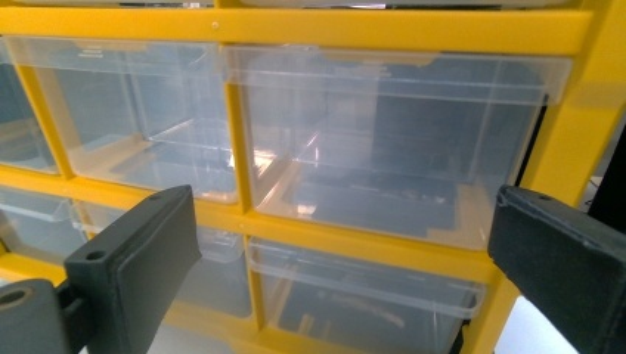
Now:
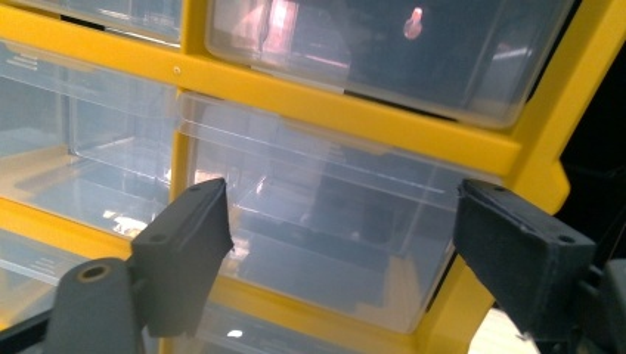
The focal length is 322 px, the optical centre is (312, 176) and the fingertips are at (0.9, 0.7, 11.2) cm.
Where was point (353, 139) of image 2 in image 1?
[394, 53]
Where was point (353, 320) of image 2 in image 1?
[427, 244]
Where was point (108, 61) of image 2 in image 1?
[155, 33]
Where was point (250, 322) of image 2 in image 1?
[327, 258]
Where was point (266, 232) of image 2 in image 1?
[328, 182]
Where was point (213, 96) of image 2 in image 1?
[253, 43]
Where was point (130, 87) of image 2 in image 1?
[179, 53]
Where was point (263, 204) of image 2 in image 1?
[322, 155]
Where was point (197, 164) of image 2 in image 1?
[251, 114]
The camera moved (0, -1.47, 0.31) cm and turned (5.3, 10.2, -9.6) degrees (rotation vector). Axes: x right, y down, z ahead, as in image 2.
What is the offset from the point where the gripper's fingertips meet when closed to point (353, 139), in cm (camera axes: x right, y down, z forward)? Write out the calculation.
Match in image 1: (394, 53)
Lens distortion: small
Without the rotation = (394, 53) rotated by (-5.3, -10.2, 9.6) degrees = (349, 99)
Disparity in y = 99 - 139 = -40 px
Pixels from centre = 99 - 176 = -77 px
Depth = (focal length * move down - pixels from centre * move ahead) / disparity = (322 * (-1.47) - (-77) * 0.31) / (-40) = (-473.34 - (-23.87)) / (-40) = -449.47 / (-40) = 11.2 cm
Right of the camera = (x - centre x) * depth / focal length = (353 - 312) * 11.2 / 322 = 1.4 cm
Down from the camera = (y - centre y) * depth / focal length = (139 - 176) * 11.2 / 322 = -1.3 cm
From the fingertips = (right, down, depth) - fingertips = (1.4, -1.3, 11.2) - (0.9, 0.7, 11.2) = (0.5, -2.0, 0.0) cm
Between the fingers? no
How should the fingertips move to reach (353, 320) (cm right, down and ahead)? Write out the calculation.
Match in image 1: (427, 244)
Lens distortion: small
Without the rotation = (427, 244) rotated by (-5.3, -10.2, 9.6) degrees = (353, 285)
Disparity in y = 285 - 320 = -35 px
Pixels from centre = 285 - 176 = 109 px
Depth = (focal length * move down - pixels from centre * move ahead) / disparity = (322 * (-1.47) - 109 * 0.31) / (-35) = (-473.34 - 33.79) / (-35) = -507.13 / (-35) = 14.5 cm
Right of the camera = (x - centre x) * depth / focal length = (353 - 312) * 14.5 / 322 = 1.8 cm
Down from the camera = (y - centre y) * depth / focal length = (320 - 176) * 14.5 / 322 = 6.5 cm
From the fingertips = (right, down, depth) - fingertips = (1.8, 6.5, 14.5) - (0.9, 0.7, 11.2) = (0.9, 5.8, 3.3) cm
Between the fingers? no
